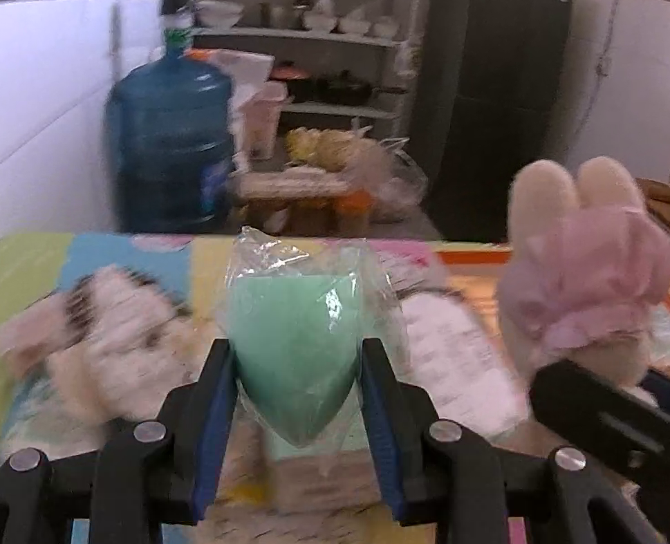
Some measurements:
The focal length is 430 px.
Along the viewing direction, how far away is the surface at column 456, row 454? [centimeters] Roughly is fine.
Answer: 8
closer to camera: the green sponge at pixel column 292, row 353 or the surface at column 238, row 53?
Answer: green sponge at pixel column 292, row 353
How far does the green sponge at pixel column 292, row 353 sit from the surface at column 456, row 454? [centimeters] Roughly is fine.
Answer: 5
What's the depth to the surface at column 450, row 366? [centimeters] Roughly is fine.
Answer: 23
From the camera, how far is the surface at column 618, row 90? [centimeters] Roughly is fine.
Answer: 153
Estimate depth: the surface at column 404, row 127. [centimeters] Roughly is fine.
Answer: 221
Camera-to-surface at column 481, row 211 range? [centimeters] Roughly is fine.
Answer: 208
Please give distance of the surface at column 622, row 218 from the surface at column 238, row 53. [centimeters] Roughly is fine.
Answer: 122
